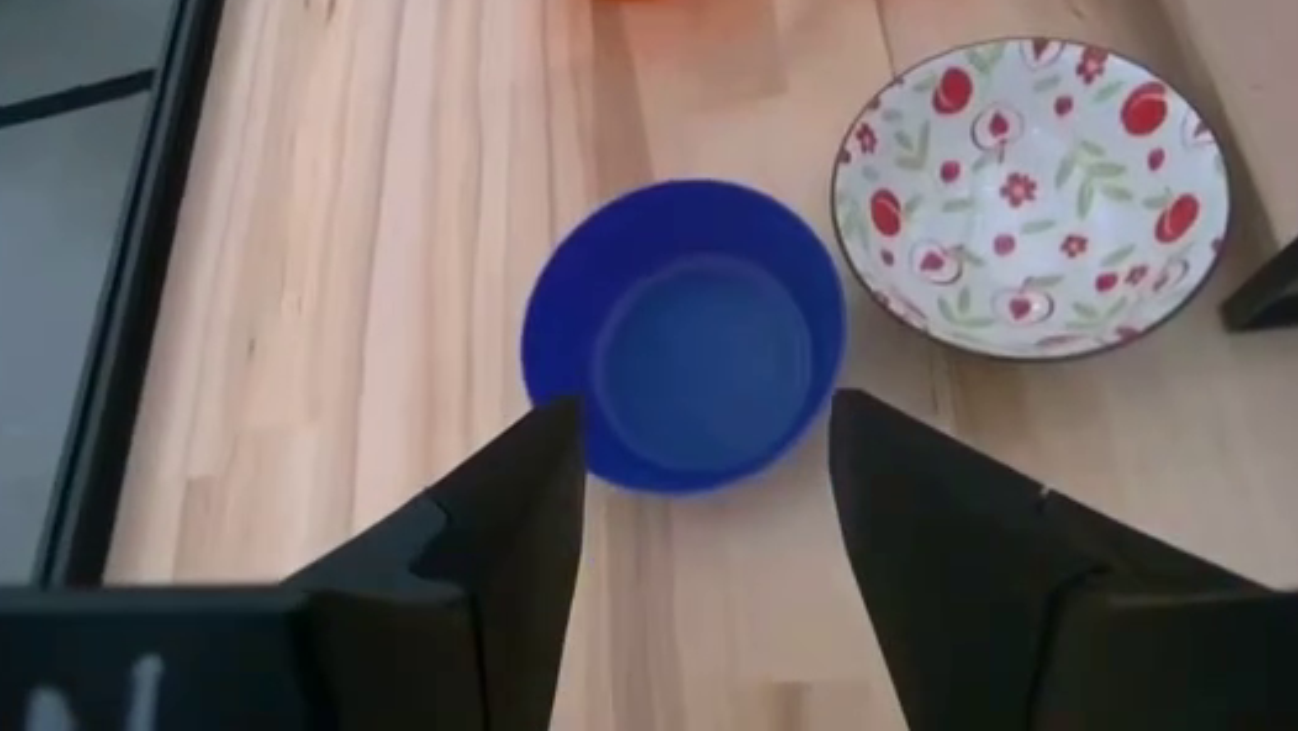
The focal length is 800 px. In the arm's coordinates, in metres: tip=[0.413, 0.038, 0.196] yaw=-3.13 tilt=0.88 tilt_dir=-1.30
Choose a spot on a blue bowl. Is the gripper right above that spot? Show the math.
Blue bowl: at (684, 339)
Where the gripper would land: (842, 606)
Gap right in the image: about -0.051 m
Gap up in the image: about 0.105 m
Image right, in the arm's axes = (cos(yaw), sin(yaw)) = (cos(-3.13), sin(-3.13)) = (-1.000, -0.012)
Image up, in the arm's axes = (-sin(yaw), cos(yaw)) = (0.012, -1.000)
Move = gap right * image right + gap up * image up = -0.051 * (-1.000, -0.012) + 0.105 * (0.012, -1.000) = (0.052, -0.104) m
Goal = tip + move = (0.413, 0.038) + (0.052, -0.104) = (0.465, -0.066) m
Distance to move = sqrt(0.052^2 + (-0.104)^2) = 0.116 m
Lined up (within 0.02 m)? 0.116 >= 0.02, so no
